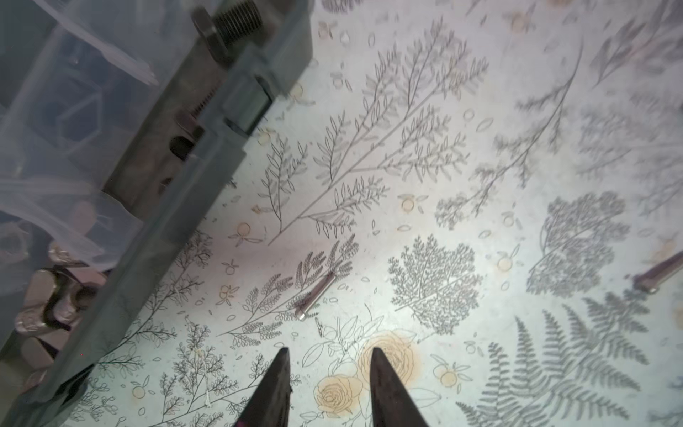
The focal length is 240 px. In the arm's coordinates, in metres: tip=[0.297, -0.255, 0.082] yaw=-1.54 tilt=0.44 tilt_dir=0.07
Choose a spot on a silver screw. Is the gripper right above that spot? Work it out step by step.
Silver screw: pixel (316, 295)
Spot straight below the gripper: (336, 300)
Error right in the picture: about -0.013 m
Error up in the picture: about 0.003 m
Picture right, in the arm's axes = (cos(yaw), sin(yaw)) = (cos(-1.54), sin(-1.54)) = (0.031, -1.000)
Picture up, in the arm's axes = (-sin(yaw), cos(yaw)) = (1.000, 0.031)
Move = error right * picture right + error up * picture up = -0.013 * (0.031, -1.000) + 0.003 * (1.000, 0.031) = (0.003, 0.013) m
Target = tip + move = (0.297, -0.255) + (0.003, 0.013) = (0.300, -0.242) m
Distance to move = sqrt(0.003^2 + 0.013^2) = 0.013 m
Lined up (within 0.02 m)? 0.013 < 0.02, so yes
